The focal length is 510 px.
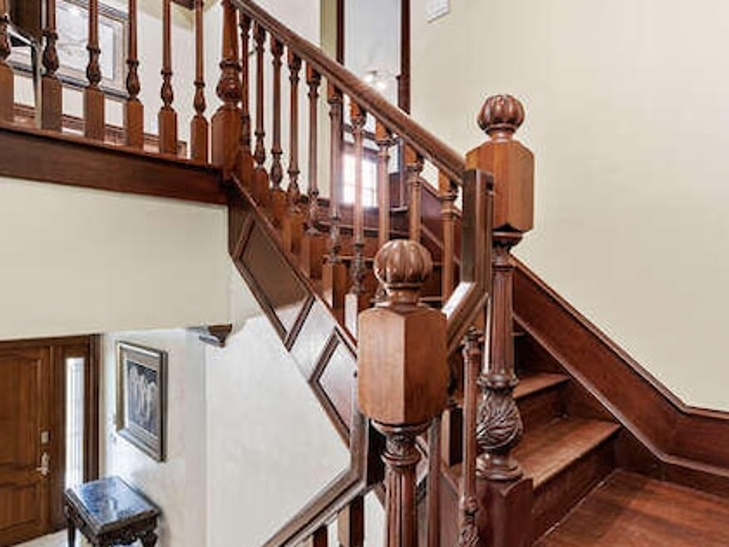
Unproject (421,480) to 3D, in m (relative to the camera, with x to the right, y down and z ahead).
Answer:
(0.14, 0.50, 1.22)

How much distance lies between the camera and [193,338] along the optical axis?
293cm

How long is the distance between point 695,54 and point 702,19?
0.36 ft

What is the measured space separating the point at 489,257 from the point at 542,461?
2.32ft

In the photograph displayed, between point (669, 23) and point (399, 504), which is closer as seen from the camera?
point (399, 504)

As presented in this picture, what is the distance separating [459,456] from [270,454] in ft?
3.56

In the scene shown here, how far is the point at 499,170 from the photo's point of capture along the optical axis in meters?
1.10

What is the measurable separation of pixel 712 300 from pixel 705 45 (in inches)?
33.2

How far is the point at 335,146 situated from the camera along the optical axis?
1596 millimetres

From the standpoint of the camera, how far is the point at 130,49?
5.88ft

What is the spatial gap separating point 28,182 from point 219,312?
2.44ft

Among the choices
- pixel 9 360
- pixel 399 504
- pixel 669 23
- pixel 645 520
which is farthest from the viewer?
pixel 9 360

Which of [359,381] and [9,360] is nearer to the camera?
[359,381]

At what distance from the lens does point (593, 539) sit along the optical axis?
4.15 feet

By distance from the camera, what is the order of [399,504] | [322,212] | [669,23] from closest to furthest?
1. [399,504]
2. [669,23]
3. [322,212]

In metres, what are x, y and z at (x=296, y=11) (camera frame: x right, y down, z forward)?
(-0.42, -1.67, 3.37)

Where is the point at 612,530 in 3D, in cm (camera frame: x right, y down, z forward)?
(67, 69, 130)

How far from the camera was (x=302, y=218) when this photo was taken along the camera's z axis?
1.76 meters

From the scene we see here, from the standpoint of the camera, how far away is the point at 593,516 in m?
1.38

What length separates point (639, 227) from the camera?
178 centimetres

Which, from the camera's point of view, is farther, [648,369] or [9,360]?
[9,360]

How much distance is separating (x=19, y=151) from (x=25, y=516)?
4.38 metres

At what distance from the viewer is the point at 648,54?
177 centimetres
